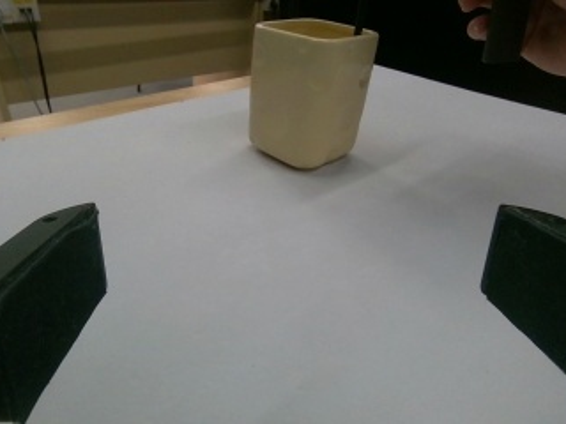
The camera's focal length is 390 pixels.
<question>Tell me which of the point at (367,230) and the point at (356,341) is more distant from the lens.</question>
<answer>the point at (367,230)</answer>
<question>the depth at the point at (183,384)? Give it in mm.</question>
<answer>173 mm</answer>
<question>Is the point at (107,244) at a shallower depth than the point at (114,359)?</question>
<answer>no</answer>
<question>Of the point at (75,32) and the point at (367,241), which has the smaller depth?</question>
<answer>the point at (367,241)</answer>
